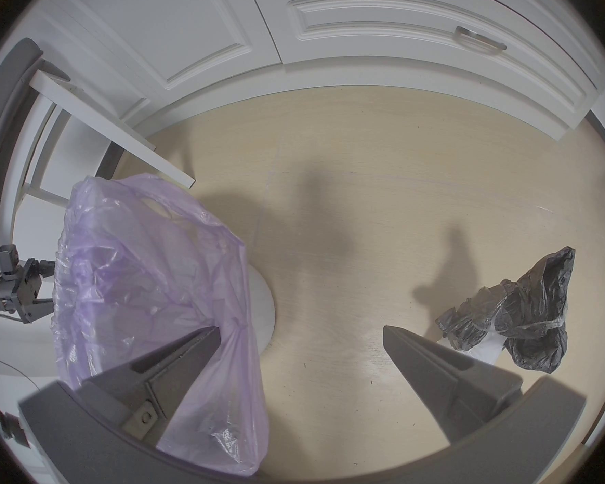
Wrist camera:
Question: Guess how far pixel 259,136 is from the lens. Give it in metres. Digits only.
Answer: 0.356

Question: Where along the depth axis is pixel 292,182, counting from the camera? Give it in metres. Digits only.
Answer: 0.309

Question: what is distance of pixel 274,104 to the camera
Give it in metres. Digits only.
Answer: 0.371

Question: Need depth of pixel 265,304 from the camera. Give it in metres. Digits only.
Answer: 0.254

Question: Do you think pixel 295,248 or pixel 171,124 is closer to the camera?
Answer: pixel 295,248

Question: Please determine how far apart pixel 274,104 and pixel 292,182 are. Give it in metres. Digits only.
Answer: 0.250

